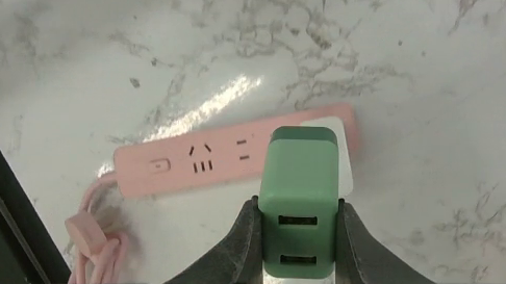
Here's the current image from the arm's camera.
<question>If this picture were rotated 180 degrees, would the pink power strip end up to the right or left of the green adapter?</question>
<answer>Right</answer>
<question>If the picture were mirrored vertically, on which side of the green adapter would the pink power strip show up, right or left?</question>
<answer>Left</answer>
